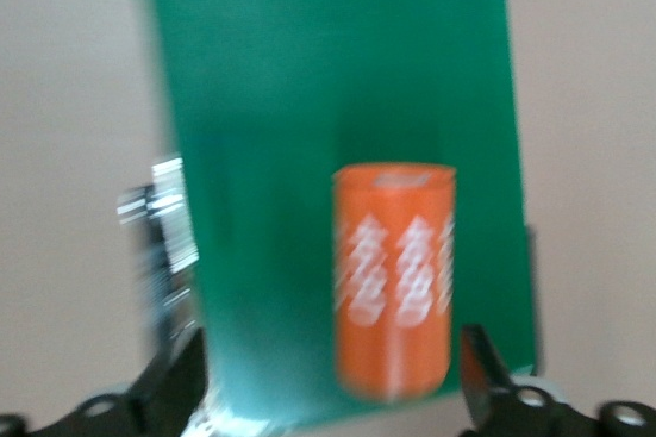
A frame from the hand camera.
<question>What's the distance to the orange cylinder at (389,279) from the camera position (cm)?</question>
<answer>16cm.</answer>
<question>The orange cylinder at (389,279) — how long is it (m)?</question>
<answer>About 0.08m.</answer>
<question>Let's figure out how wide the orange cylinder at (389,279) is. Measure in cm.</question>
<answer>4cm</answer>
